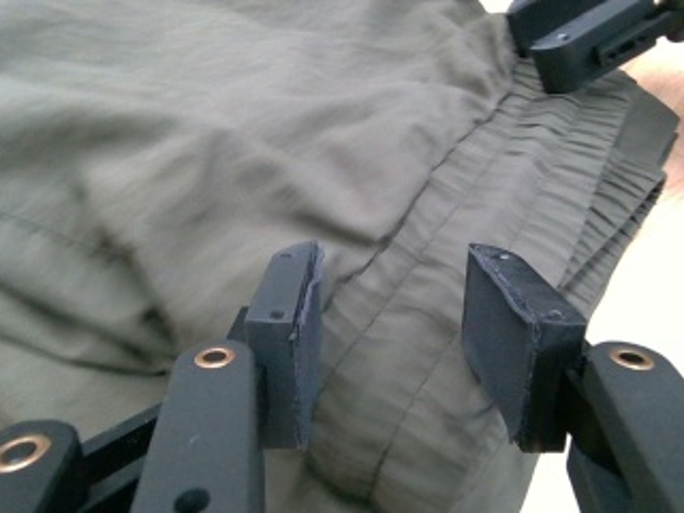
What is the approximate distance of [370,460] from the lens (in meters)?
0.107

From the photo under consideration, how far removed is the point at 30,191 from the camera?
133 mm

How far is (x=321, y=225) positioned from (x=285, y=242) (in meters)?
0.017

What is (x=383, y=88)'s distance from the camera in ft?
0.580

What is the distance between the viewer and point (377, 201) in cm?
14.2

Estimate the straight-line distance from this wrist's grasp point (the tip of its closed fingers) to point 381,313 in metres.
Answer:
0.012

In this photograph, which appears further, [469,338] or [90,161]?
[90,161]

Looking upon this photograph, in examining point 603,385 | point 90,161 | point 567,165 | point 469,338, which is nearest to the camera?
point 603,385

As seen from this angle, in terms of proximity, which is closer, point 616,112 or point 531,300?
point 531,300

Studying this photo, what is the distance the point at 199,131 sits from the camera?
13.6 cm

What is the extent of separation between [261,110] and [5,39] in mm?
85

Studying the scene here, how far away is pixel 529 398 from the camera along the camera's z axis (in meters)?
0.074

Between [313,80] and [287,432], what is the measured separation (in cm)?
14.2

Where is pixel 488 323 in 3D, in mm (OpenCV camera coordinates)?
(27, 13, 86)

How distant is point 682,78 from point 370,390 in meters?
0.282

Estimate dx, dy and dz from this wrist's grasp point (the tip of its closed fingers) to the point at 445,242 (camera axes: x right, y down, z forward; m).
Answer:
(0.018, -0.012, 0.020)

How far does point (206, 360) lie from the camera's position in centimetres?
6.9

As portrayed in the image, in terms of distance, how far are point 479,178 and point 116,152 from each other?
11.5 cm

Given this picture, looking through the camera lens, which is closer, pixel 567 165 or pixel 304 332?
pixel 304 332

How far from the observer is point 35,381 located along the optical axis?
0.105 meters

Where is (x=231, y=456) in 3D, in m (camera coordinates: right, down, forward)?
(-0.012, 0.022, 0.051)

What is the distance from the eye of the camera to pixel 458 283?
0.116 metres

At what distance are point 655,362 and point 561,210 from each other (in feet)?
0.318

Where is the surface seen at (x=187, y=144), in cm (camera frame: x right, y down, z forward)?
(-4.5, -3.2, 13.4)

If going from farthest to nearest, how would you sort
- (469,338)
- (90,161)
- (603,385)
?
(90,161) > (469,338) > (603,385)

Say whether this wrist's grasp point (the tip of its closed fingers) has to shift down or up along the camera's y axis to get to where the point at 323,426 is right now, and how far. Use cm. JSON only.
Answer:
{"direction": "down", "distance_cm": 3.0}

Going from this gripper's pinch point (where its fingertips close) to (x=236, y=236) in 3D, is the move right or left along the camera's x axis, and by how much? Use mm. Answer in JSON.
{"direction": "left", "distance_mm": 41}
